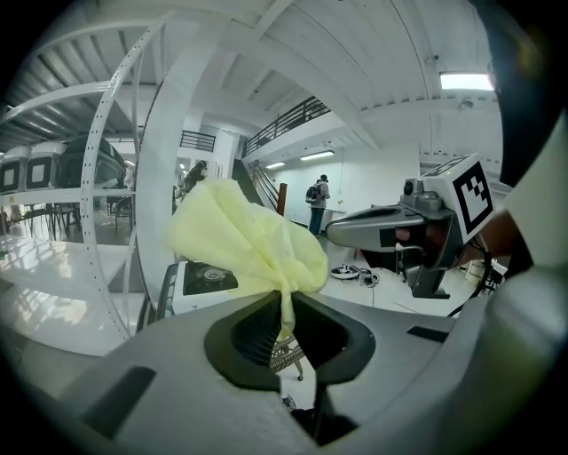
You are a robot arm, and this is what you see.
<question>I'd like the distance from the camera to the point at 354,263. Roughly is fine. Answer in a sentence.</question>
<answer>I'd say 2.5 m.</answer>
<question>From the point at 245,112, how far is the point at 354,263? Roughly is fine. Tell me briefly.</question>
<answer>6.6 m</answer>
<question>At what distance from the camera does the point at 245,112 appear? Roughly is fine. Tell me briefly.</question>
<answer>Maybe 4.5 m.</answer>
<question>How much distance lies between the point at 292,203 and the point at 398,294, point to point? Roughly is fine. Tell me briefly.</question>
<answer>3.9 m</answer>
